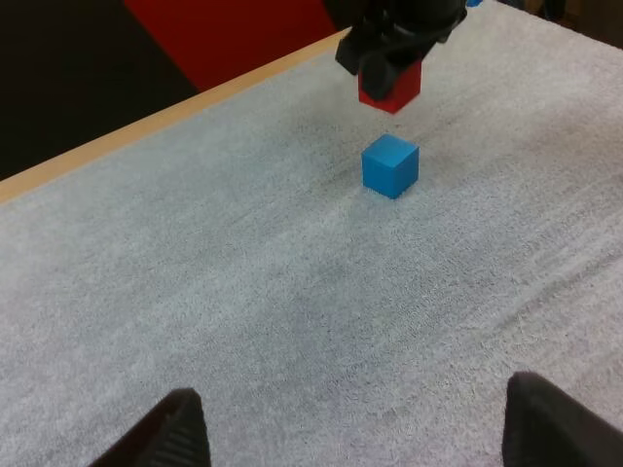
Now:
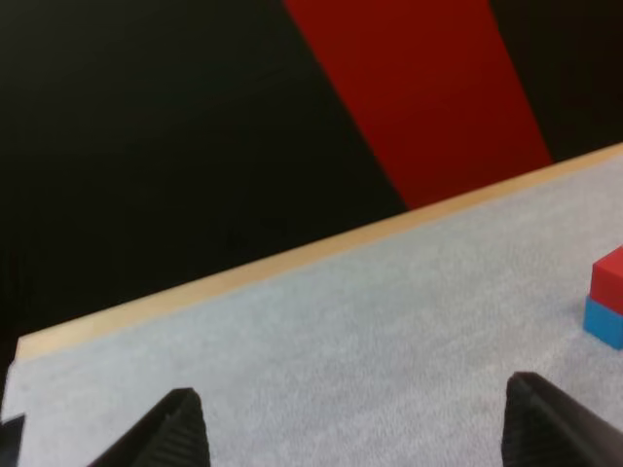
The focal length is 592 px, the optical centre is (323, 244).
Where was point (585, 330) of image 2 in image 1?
[365, 186]
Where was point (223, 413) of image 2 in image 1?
[6, 332]
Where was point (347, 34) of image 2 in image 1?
out of view
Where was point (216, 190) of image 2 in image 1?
out of view
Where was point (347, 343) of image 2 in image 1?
[138, 238]
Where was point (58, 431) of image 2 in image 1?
out of view
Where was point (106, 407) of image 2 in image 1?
out of view
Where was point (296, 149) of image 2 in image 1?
[61, 41]
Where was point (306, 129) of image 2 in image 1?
[68, 17]
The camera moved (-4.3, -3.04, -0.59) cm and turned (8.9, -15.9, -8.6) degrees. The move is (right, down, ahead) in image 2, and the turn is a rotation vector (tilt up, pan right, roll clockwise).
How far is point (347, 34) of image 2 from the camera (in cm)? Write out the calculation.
Same point in image 1: out of view, so can't triangulate
Estimated depth: about 95.1 cm
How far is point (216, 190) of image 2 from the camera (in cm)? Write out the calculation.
Same point in image 1: out of view, so can't triangulate
Estimated depth: about 102.3 cm
